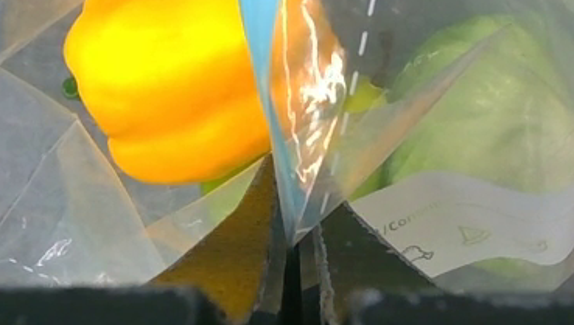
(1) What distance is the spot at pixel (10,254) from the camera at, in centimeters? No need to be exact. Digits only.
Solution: 32
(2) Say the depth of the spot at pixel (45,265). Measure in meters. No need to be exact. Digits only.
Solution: 0.32
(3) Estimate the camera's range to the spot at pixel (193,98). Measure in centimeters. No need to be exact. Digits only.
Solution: 19
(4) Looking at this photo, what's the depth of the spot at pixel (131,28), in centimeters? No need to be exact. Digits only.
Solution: 20
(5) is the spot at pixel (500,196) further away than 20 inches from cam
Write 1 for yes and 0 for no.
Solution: 0
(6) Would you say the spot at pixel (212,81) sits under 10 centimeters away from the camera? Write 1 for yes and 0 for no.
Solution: 0
